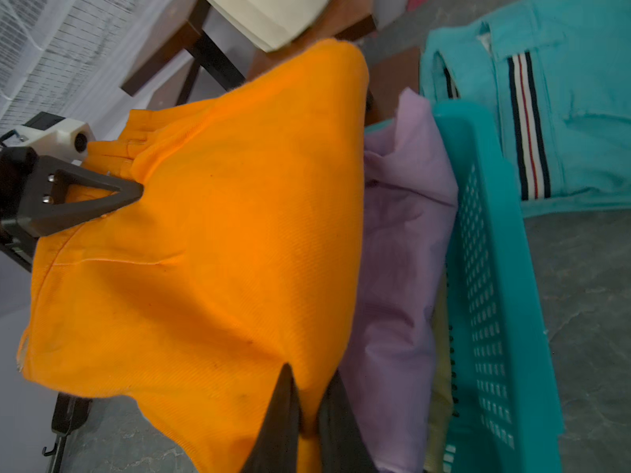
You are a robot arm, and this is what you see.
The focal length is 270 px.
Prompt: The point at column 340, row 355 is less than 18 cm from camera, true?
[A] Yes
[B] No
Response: A

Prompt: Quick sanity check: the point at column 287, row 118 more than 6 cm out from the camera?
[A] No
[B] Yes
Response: B

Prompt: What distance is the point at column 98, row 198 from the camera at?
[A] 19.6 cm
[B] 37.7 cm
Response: A

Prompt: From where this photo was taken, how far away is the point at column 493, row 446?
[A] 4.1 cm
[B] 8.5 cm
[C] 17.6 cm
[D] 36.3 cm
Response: C

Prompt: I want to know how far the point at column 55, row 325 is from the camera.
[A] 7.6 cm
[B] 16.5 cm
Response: B

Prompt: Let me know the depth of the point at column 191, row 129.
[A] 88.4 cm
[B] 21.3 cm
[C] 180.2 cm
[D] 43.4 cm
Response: B

